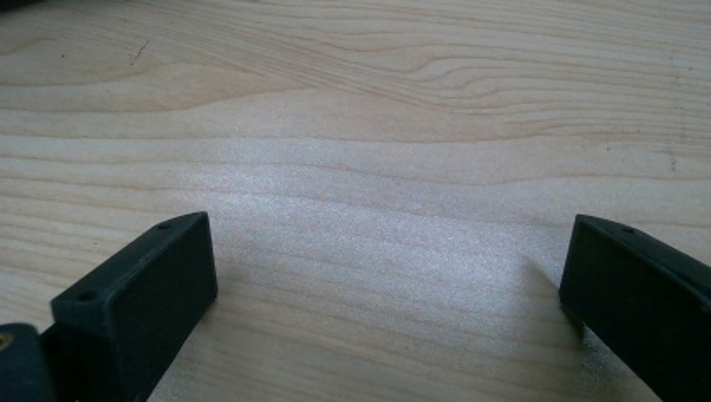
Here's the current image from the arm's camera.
how far away is the spot at (319, 216) from the camera in this shot
Roughly is fine.
Roughly 12 cm from the viewpoint.
How far does the camera sit from the spot at (502, 166)? Roughly is fine.
Roughly 12 cm.
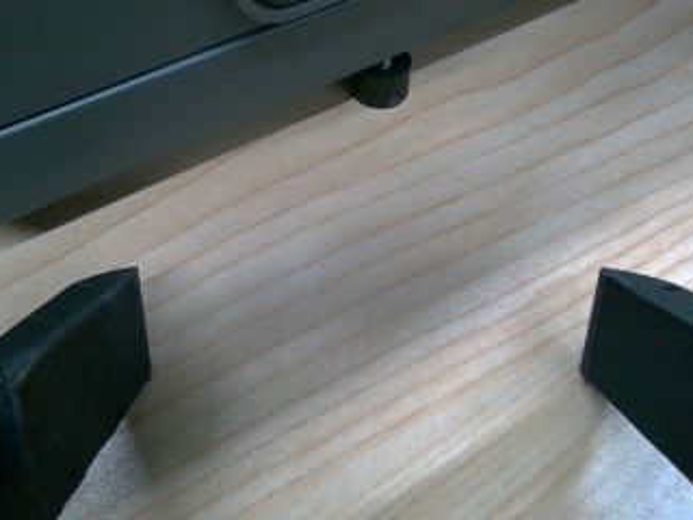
how far away is the spot at (687, 150) from the camera in this shot
Roughly is fine.
Roughly 14 cm from the viewpoint.
How far does the camera sit from the spot at (105, 304)? Roughly is fine.
Roughly 7 cm.
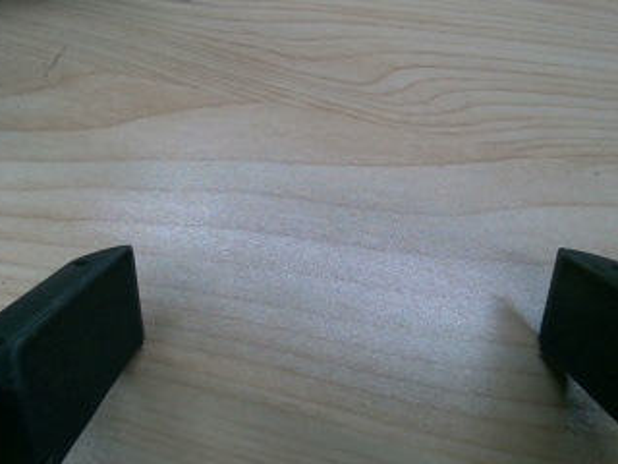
how far away is the spot at (192, 339) from the camera in this shot
Roughly is fine.
Roughly 10 cm from the viewpoint.
How far does the camera sit from the spot at (280, 366)? Roughly is fine.
Roughly 10 cm.
